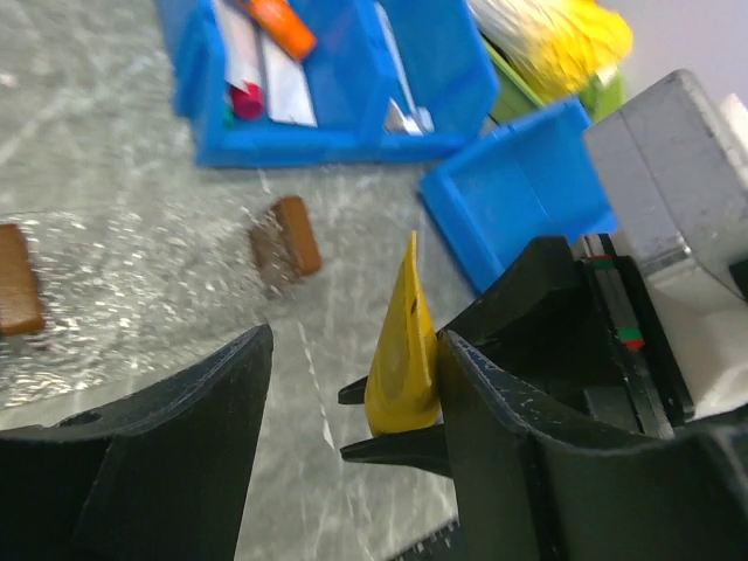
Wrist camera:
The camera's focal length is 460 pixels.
Ignoring sideways offset, the small brown block at x=21, y=314 is ahead of the fingertips along the tool axis by 5.0 cm.
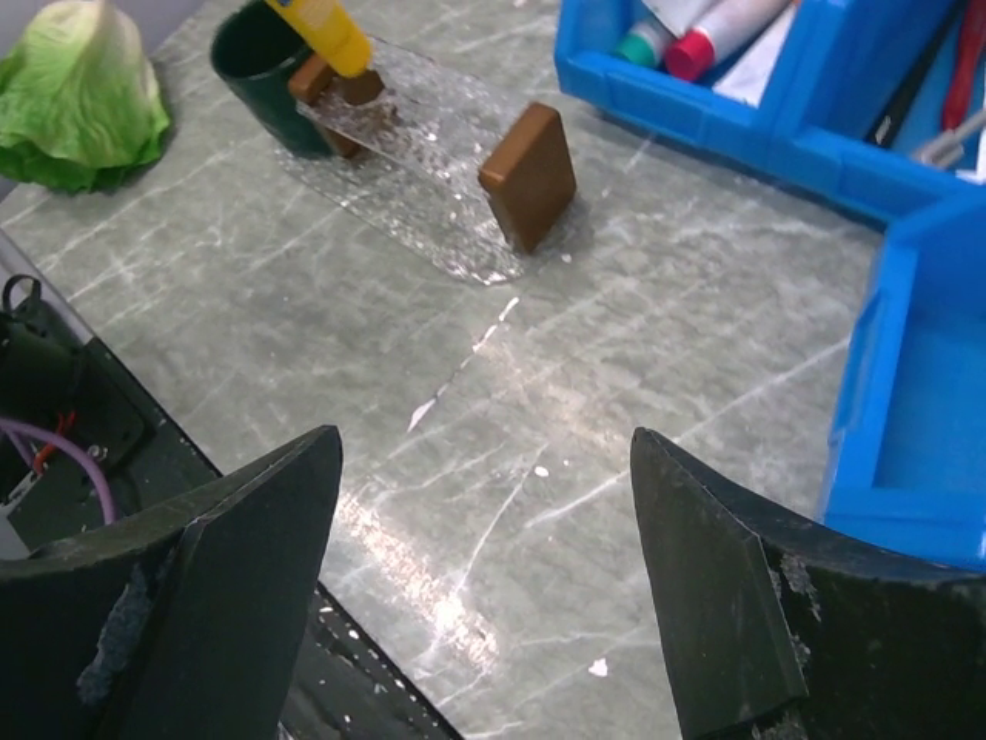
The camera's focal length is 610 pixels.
Ignoring sideways offset, the yellow toothpaste at x=330, y=34 is ahead of the fingertips along the tool axis by 29.8 cm.
